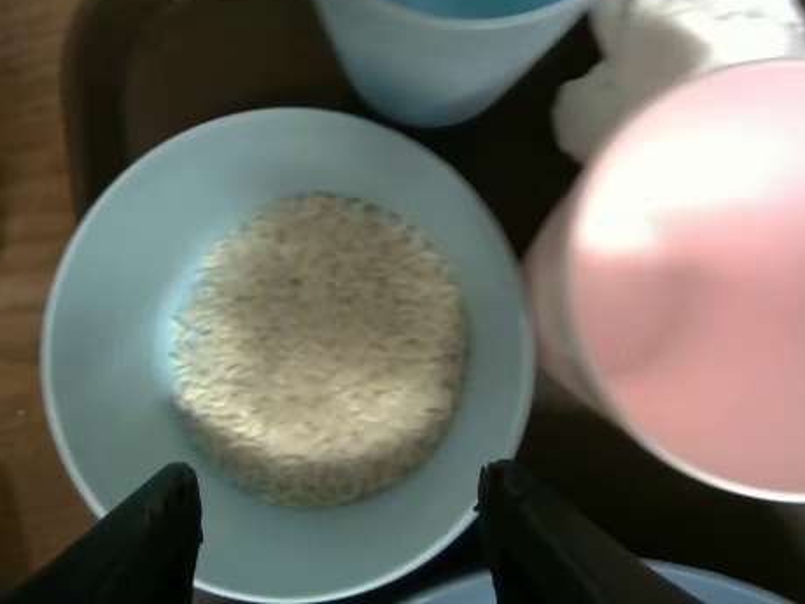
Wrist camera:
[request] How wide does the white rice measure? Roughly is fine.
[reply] 9 cm
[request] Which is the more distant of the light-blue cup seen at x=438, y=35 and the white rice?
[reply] the white rice
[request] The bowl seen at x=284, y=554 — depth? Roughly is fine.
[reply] 15 cm
